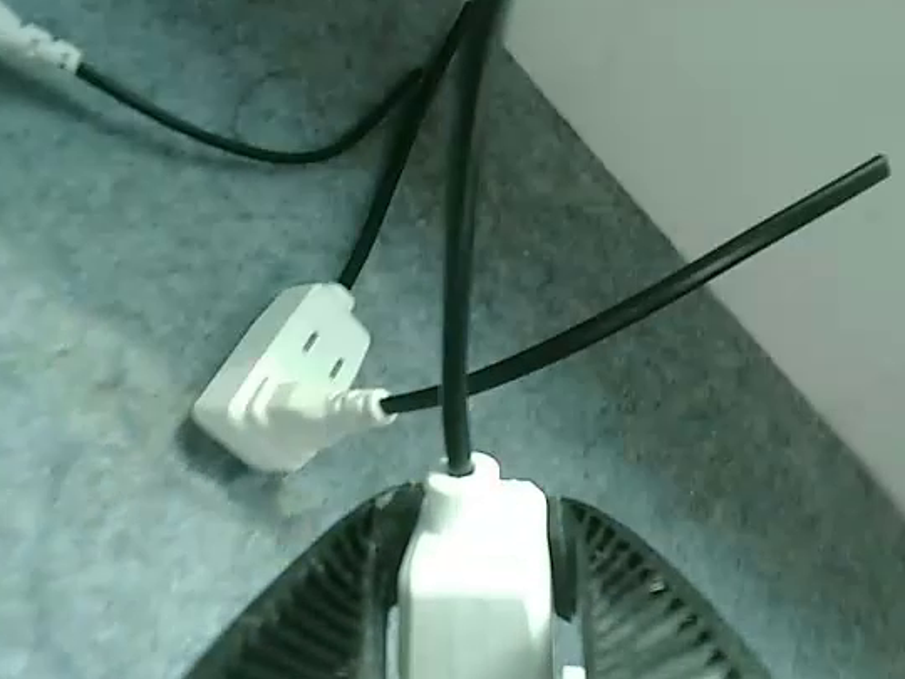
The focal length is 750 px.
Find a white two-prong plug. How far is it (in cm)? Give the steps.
Location: (279, 403)
Edges: (201, 425), (369, 339)
Size in pixels = √((369 − 201)² + (425 − 339)²) = 189 px
True size ≈ 5.9 cm
Distance = focal length × true size ÷ size in pixels = 750 × 5.9 ÷ 189 = 23.4 cm
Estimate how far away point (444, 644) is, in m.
0.10
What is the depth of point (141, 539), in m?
0.22
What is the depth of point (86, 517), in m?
0.21
